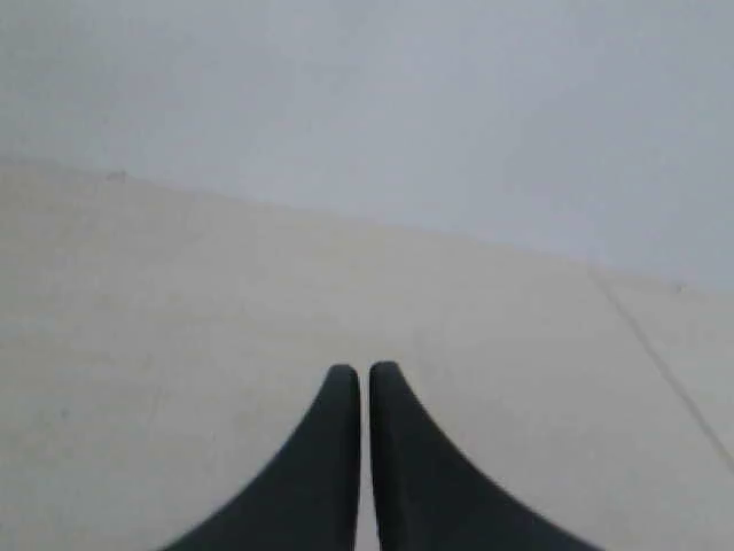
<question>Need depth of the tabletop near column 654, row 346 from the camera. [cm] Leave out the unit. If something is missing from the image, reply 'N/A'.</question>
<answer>60.8</answer>
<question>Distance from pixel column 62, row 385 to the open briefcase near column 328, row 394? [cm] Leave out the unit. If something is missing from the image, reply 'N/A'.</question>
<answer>N/A</answer>
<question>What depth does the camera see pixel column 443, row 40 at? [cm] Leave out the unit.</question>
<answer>60.9</answer>
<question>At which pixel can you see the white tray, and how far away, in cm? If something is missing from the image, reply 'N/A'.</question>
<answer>N/A</answer>
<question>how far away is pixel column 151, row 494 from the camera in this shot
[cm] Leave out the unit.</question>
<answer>32.6</answer>
